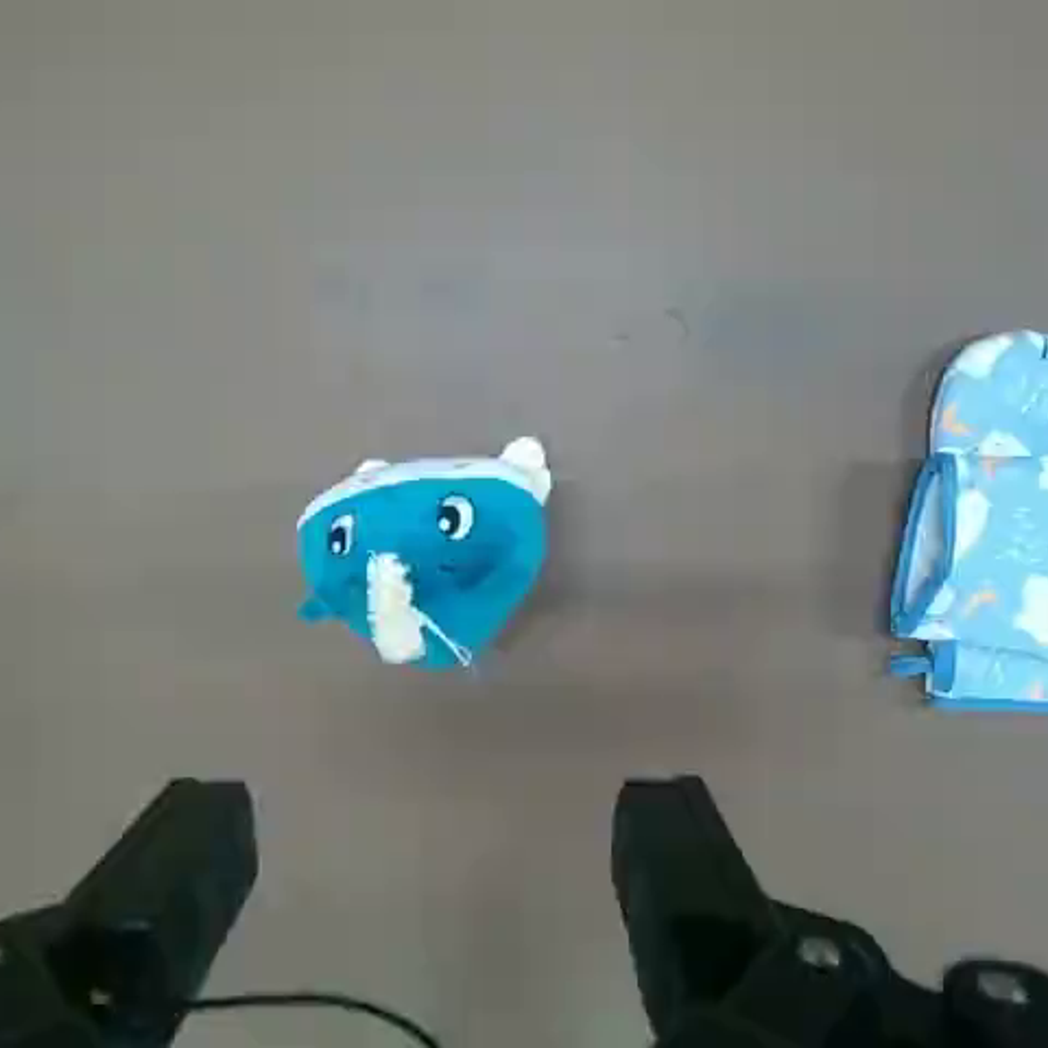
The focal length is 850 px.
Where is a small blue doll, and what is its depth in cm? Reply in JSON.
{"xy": [424, 551], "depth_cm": 42.2}
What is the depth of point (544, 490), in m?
0.565
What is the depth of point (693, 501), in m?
0.599
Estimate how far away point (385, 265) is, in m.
0.583
